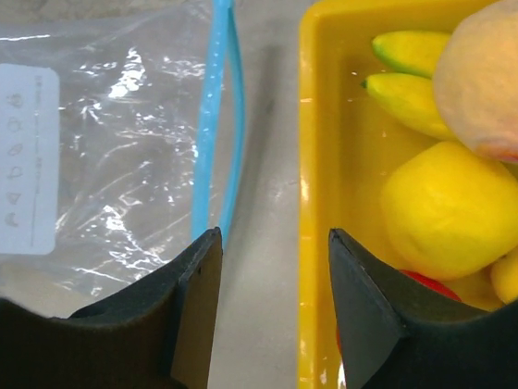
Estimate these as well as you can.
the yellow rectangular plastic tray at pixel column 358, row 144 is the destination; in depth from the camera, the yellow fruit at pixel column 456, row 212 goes farther
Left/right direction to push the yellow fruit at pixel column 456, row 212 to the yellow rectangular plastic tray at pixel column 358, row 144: left.
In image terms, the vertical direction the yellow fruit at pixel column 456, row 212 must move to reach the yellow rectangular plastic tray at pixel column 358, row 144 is up.
